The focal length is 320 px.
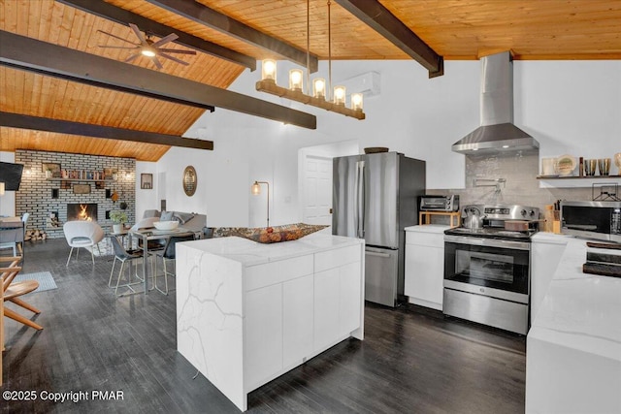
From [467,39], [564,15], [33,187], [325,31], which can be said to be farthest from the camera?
[33,187]

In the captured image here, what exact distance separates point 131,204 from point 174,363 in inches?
408

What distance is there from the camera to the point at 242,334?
1925 millimetres

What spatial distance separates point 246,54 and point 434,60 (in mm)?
3868

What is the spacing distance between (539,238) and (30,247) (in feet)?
34.2

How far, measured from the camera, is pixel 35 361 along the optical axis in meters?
2.56

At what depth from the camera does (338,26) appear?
151 inches

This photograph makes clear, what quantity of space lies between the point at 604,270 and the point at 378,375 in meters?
1.57

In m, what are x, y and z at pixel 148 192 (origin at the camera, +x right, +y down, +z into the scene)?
(-5.92, -0.53, 11.59)

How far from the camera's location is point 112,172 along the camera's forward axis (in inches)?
424

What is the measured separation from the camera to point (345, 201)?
423 centimetres

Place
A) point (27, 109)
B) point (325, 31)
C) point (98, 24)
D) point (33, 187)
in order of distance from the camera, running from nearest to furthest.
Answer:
point (325, 31)
point (98, 24)
point (27, 109)
point (33, 187)

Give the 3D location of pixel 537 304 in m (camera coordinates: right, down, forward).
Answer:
(2.16, 0.93, 3.01)

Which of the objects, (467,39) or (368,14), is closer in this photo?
(368,14)

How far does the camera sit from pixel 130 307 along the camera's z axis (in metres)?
3.75

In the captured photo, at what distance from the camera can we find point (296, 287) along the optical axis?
7.52ft

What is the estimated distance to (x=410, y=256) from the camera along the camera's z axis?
3818mm

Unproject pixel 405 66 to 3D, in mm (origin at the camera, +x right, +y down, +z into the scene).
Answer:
(1319, -1962, 4406)

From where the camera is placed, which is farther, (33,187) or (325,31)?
(33,187)

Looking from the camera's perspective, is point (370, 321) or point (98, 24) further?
point (98, 24)

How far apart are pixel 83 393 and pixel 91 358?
516mm

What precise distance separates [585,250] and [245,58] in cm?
612

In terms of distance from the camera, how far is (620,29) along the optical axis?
259 cm
